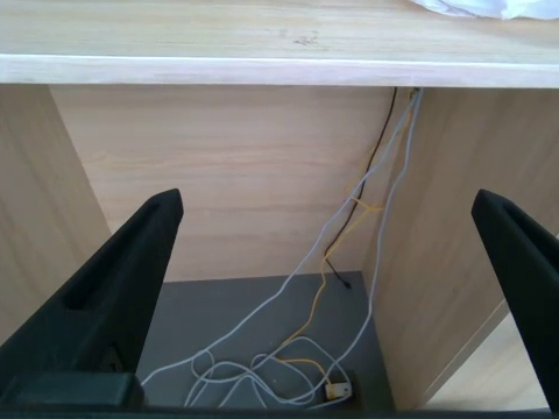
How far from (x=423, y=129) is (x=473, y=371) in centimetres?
48.1

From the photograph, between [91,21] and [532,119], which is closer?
[91,21]

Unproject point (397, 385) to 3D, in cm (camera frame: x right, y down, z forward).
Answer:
(30.5, 45.7, 96.7)

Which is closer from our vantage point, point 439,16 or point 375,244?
point 439,16

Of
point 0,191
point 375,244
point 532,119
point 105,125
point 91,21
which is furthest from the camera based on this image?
point 375,244

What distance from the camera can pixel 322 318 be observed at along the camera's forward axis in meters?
1.13

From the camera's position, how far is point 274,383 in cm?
101.9

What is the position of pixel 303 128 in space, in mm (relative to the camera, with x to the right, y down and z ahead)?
(52, -175, 845)

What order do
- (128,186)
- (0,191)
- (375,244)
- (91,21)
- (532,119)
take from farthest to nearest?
(375,244) > (128,186) > (0,191) > (532,119) > (91,21)

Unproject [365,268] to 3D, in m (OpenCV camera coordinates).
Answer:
(0.264, 0.185, 1.177)

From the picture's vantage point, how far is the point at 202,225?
104.3cm

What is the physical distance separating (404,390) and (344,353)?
0.638ft

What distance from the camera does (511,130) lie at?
1.730 ft

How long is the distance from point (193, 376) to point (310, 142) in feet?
2.24

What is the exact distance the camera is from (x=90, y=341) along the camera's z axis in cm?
7.6

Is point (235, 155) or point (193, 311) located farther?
point (193, 311)

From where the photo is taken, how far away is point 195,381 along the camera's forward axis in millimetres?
1020

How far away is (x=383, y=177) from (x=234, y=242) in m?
0.45

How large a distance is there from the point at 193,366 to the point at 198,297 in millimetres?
196

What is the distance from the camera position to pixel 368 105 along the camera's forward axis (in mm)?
813

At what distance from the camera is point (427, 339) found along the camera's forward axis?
2.622 ft

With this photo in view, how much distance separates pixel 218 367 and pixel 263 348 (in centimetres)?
13.0

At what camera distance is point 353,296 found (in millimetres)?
1170
